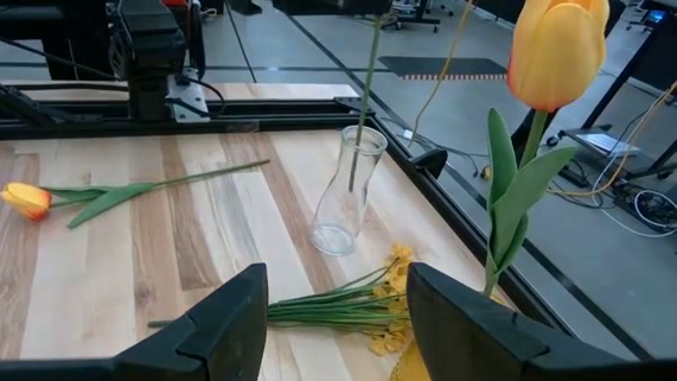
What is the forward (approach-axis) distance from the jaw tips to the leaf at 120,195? 34.1 cm
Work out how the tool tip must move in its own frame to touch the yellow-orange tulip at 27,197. left 30.1 cm, down 6.7 cm, forward 28.3 cm
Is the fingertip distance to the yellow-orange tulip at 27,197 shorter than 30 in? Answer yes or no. yes
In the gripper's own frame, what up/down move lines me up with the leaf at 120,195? down 8.3 cm
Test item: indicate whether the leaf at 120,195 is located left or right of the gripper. left
